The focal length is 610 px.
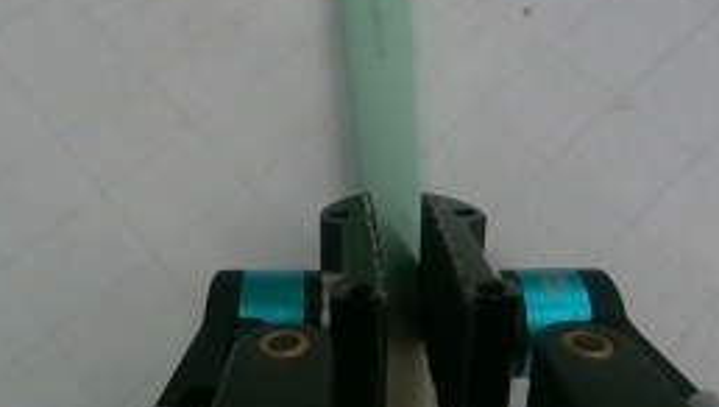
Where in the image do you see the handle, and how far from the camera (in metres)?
(377, 32), 0.141 metres

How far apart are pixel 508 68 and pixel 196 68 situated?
7.1 centimetres

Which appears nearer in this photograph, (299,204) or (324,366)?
(324,366)

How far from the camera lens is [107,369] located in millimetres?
107

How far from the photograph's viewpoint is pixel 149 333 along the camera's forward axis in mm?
110

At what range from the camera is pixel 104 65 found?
0.461 ft

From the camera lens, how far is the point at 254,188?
12.4 cm

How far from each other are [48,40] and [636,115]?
13.6cm

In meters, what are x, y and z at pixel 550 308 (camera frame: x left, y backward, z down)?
(-0.024, -0.076, 0.013)

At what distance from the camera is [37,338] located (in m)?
0.110

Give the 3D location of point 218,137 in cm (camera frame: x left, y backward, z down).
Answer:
(3.1, -13.0, -1.4)

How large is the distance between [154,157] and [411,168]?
55 millimetres

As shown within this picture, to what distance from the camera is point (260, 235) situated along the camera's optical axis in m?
0.119

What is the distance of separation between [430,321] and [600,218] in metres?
0.051

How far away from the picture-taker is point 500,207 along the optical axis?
0.121 meters

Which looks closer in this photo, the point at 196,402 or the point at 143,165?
the point at 196,402

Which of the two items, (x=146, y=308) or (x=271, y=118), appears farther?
(x=271, y=118)

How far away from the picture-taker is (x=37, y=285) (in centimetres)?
11.5
